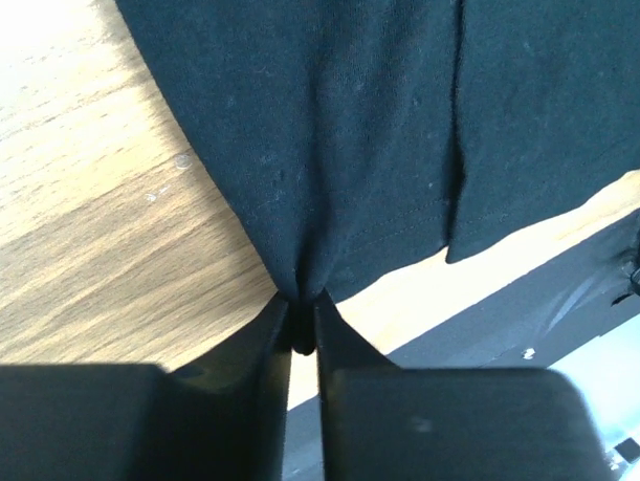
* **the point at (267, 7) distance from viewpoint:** 9.3 cm
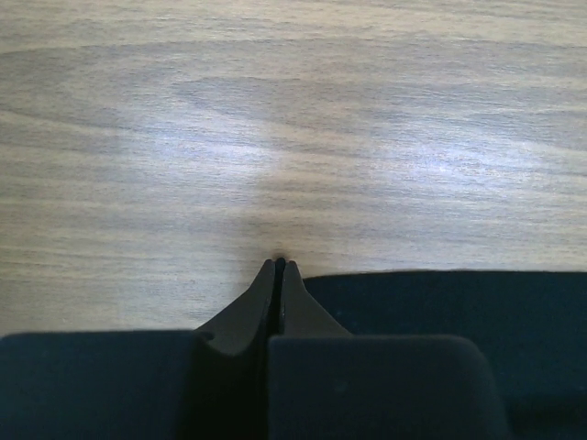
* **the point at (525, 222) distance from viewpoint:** 15.0 cm
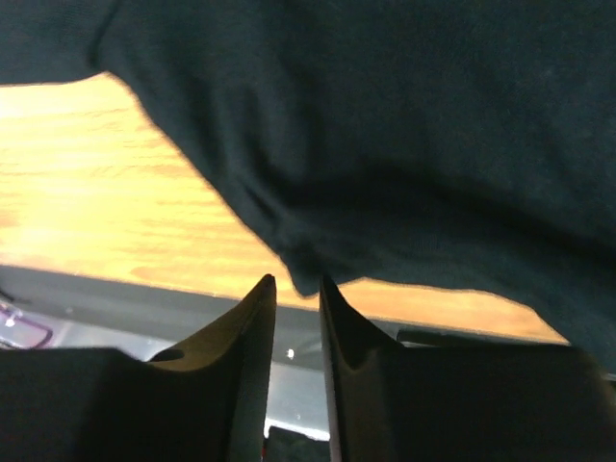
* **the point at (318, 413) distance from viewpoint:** 49.7 cm
